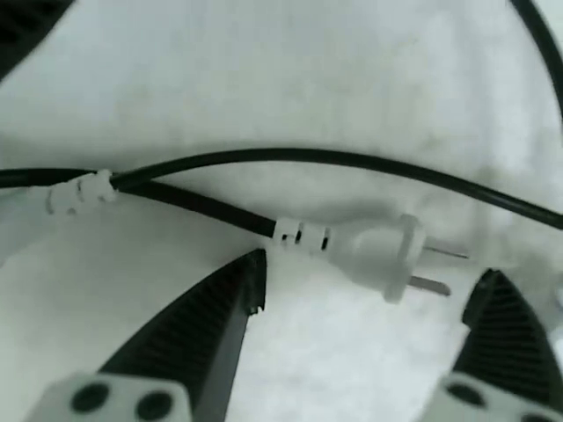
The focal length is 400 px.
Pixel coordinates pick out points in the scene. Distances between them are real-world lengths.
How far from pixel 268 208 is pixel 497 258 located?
0.07 metres

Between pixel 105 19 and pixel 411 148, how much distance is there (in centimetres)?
8.6

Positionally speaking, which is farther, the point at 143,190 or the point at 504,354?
the point at 143,190

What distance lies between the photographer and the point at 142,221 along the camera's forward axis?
113 millimetres

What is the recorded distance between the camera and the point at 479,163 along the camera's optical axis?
0.372 feet

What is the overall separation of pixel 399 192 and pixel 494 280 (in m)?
0.04

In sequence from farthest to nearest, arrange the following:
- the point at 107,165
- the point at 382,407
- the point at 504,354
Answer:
the point at 382,407, the point at 107,165, the point at 504,354

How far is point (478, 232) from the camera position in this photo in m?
0.12

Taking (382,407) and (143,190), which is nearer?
(143,190)

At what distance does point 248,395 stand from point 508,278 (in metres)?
0.09

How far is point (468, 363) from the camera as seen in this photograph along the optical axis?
85 millimetres

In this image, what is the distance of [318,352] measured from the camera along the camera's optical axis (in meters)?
0.13

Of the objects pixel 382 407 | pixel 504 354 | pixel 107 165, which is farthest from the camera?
pixel 382 407

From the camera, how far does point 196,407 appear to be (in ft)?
0.24

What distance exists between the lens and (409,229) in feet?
0.38

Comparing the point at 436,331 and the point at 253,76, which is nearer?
the point at 253,76

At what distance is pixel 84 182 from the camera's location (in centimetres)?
10.3

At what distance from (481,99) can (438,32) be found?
22 millimetres

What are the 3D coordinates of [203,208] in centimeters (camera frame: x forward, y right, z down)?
(11.1, -2.4, -0.1)

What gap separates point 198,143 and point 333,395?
9.1 centimetres

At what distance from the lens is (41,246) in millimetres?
113

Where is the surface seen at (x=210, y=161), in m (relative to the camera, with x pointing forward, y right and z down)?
(0.107, -0.021, -0.014)

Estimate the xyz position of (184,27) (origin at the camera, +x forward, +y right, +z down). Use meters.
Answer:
(0.101, -0.027, -0.046)
